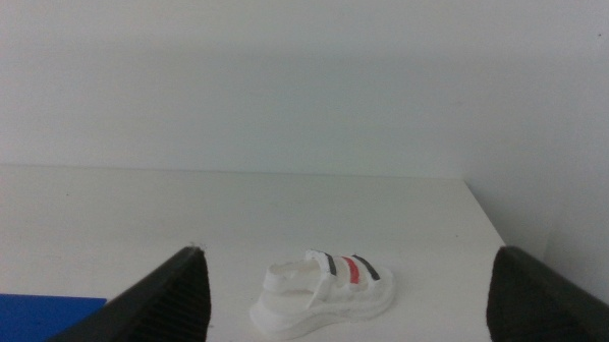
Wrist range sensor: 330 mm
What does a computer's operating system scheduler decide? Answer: Which task runs next on the processor
Where does the shoe seen at column 325, row 288 lie vertically with respect to the gripper's line of approach, according to the wrist camera, in inches? Answer in JSON. Use signs: + is down. Answer: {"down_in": 6.5}
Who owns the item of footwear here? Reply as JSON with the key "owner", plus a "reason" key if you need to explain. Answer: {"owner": null, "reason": "The photo can't show who owns it."}
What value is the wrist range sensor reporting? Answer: The wrist range sensor is reporting 330 mm.
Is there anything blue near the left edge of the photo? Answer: Yes, there is something blue at the lower left.
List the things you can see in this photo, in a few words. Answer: White shoe, blue object, pale surface, dark gripper fingers
